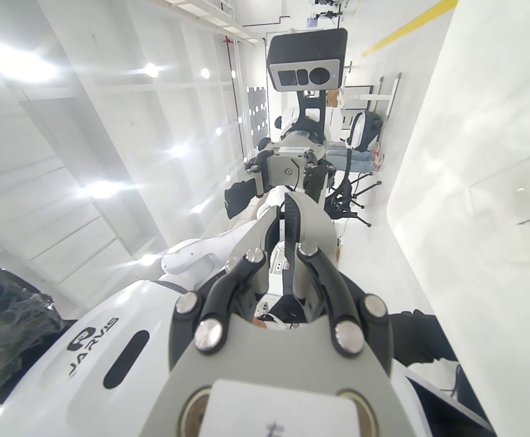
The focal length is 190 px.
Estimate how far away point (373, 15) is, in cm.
323.4
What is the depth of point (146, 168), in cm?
361.1
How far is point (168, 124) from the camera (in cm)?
399.5
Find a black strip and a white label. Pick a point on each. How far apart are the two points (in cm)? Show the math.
Black strip: at (135, 346), depth: about 29.2 cm
White label: at (240, 409), depth: about 4.6 cm
Difference in the image plane: about 28.1 cm
Depth difference = 29.2 - 4.6 = 24.6 cm
Total distance = sqrt(difference in the image plane^2 + depth difference^2) = sqrt(28.1^2 + 24.6^2) = 37.3 cm
